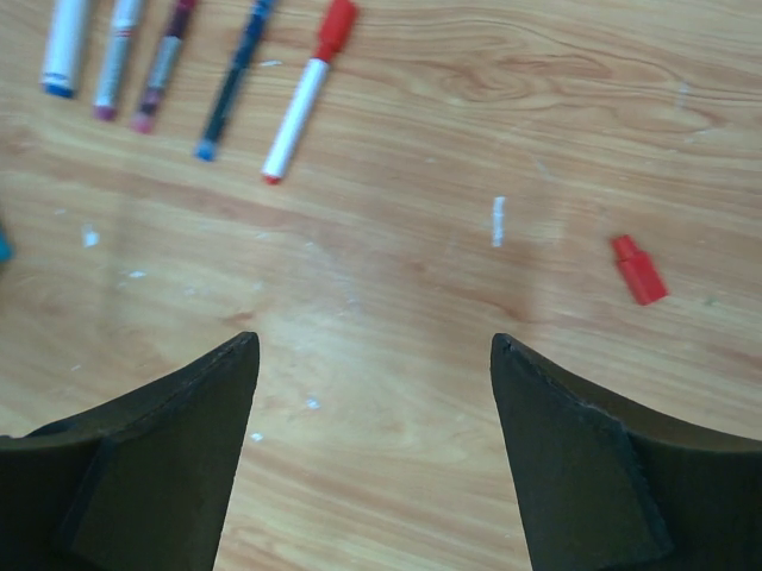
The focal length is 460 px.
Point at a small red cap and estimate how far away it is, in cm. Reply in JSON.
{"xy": [641, 276], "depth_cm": 21.7}
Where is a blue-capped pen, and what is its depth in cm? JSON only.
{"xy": [212, 133], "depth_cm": 26.5}
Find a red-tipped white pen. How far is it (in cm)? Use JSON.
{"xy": [292, 127], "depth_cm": 25.3}
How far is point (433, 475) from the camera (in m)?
0.255
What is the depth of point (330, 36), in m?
0.243
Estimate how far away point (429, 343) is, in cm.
25.2
